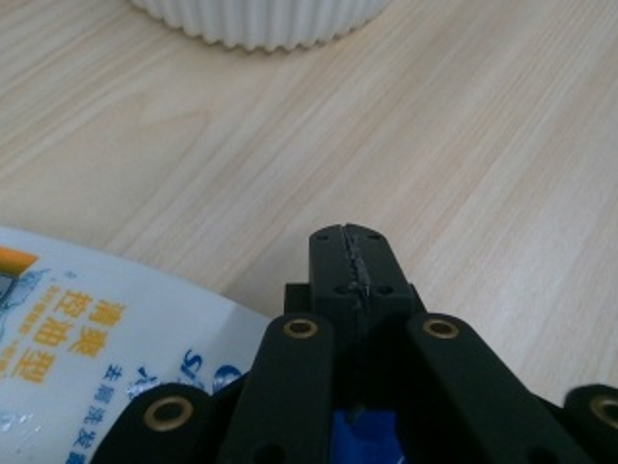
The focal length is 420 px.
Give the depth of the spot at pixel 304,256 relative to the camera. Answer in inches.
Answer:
about 5.1 inches
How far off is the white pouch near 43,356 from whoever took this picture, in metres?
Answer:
about 0.109 metres
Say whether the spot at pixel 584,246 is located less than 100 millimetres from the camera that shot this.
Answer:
nope
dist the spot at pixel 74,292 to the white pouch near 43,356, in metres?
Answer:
about 0.018 metres
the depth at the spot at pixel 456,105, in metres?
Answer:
about 0.160 metres
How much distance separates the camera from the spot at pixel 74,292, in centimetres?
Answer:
about 11.7 centimetres
